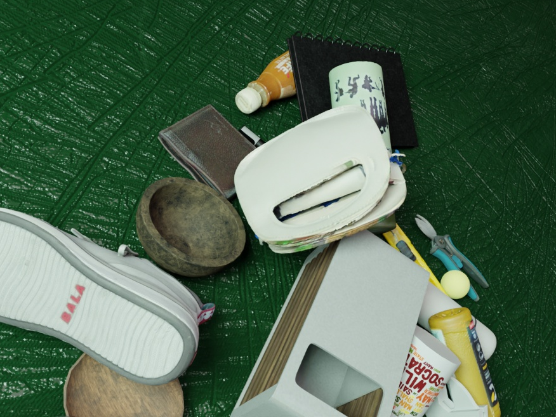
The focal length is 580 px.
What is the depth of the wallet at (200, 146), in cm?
74.0
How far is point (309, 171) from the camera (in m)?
0.624
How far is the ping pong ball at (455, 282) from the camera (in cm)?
81.6
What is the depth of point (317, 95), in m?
0.873
